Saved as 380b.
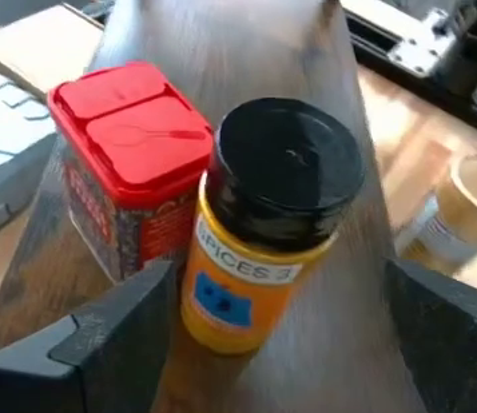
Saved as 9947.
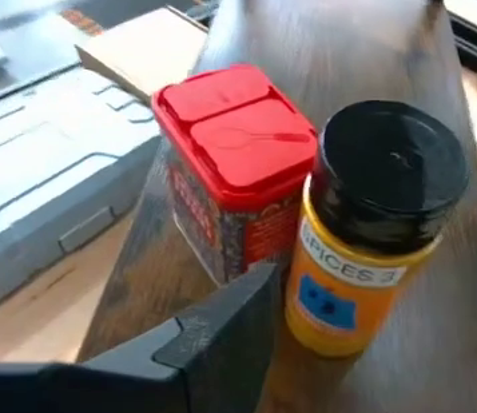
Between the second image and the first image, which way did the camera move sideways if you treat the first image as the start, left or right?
Left.

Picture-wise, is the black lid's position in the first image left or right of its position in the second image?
Left.

